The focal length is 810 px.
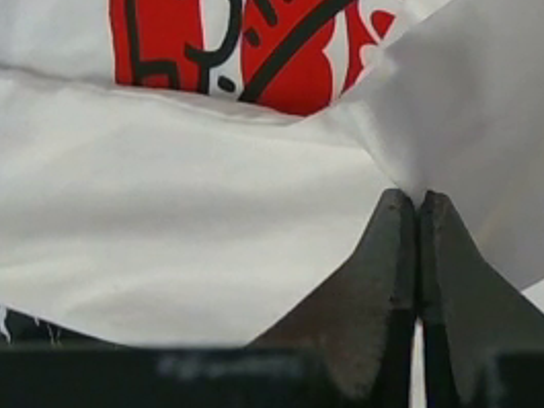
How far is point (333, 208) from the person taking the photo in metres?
0.317

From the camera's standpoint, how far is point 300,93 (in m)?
0.318

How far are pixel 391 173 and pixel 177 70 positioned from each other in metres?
0.228

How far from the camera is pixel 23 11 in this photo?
41.8cm

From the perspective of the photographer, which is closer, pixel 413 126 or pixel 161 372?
pixel 161 372

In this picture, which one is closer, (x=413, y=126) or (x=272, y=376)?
(x=272, y=376)

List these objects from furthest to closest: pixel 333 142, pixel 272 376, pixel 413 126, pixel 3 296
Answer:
pixel 3 296 > pixel 333 142 > pixel 413 126 > pixel 272 376

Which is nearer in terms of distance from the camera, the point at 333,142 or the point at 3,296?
the point at 333,142

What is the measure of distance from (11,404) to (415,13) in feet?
0.838

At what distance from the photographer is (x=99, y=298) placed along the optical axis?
1.407 feet

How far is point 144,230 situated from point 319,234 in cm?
10.4

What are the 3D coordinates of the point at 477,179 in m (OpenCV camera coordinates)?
(0.042, -0.005, 0.162)

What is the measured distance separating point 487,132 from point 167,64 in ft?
0.731

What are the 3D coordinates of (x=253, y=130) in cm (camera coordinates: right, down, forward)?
(-0.7, -3.0, 32.9)

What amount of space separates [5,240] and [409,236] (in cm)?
38.6

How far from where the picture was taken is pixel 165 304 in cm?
39.6

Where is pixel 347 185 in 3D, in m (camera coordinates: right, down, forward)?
(0.029, -0.007, 0.310)

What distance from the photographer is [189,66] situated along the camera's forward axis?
35.3cm

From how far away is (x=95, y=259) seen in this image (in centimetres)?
42.4

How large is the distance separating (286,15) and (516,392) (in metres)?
0.291

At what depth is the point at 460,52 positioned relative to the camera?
158mm

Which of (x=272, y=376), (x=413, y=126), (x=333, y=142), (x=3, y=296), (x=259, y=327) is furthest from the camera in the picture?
(x=3, y=296)

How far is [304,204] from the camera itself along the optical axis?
1.068ft
